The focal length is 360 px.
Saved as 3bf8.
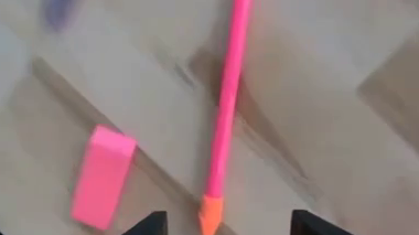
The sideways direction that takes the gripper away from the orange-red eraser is right.
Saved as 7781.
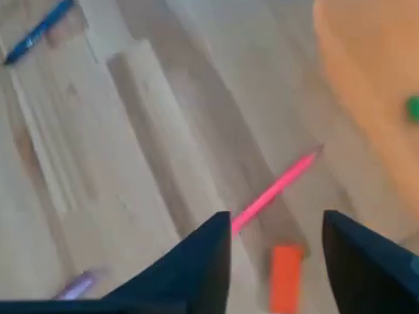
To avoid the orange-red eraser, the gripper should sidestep left.
